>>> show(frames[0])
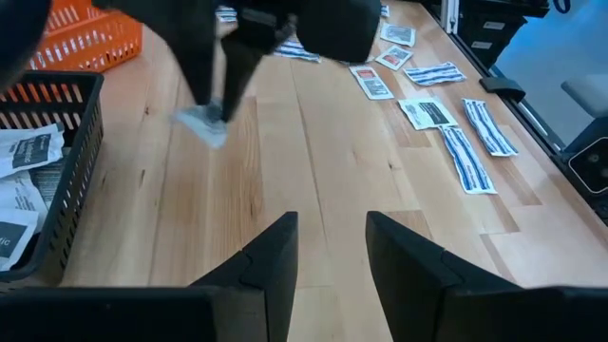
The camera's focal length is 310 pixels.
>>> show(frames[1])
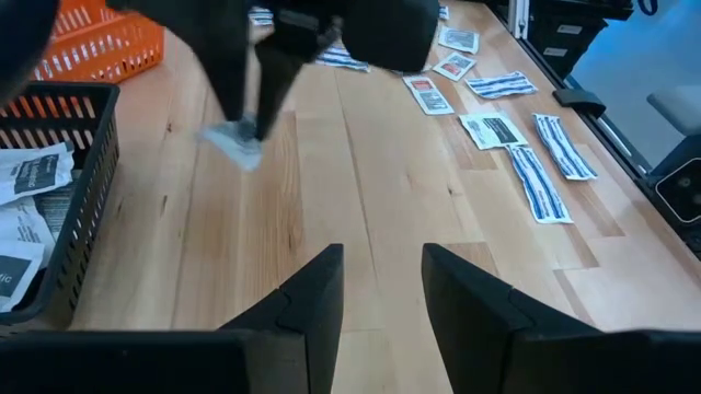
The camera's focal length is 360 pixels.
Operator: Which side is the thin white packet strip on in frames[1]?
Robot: right
